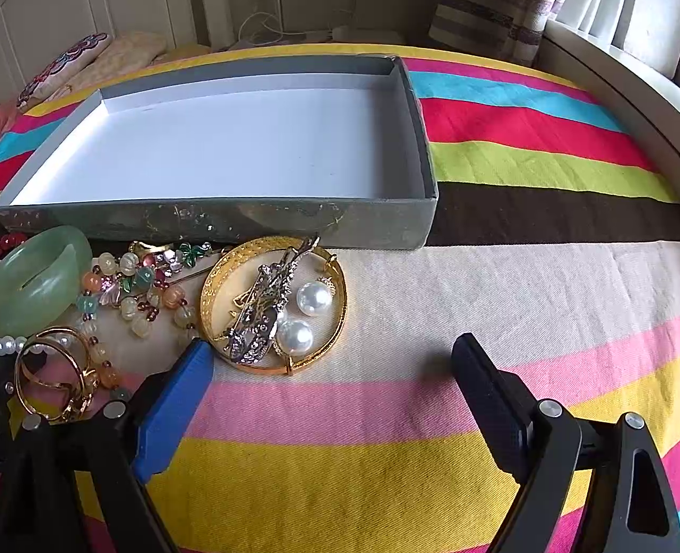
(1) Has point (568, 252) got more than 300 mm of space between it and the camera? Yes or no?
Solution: No.
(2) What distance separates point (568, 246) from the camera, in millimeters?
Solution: Estimated at 149 mm.
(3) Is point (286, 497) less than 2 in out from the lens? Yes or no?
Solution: No.
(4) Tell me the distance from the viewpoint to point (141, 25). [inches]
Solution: 27.4 in.
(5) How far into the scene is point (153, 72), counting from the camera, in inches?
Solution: Estimated at 11.9 in.
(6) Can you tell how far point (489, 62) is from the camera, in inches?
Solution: 12.0 in from the camera.
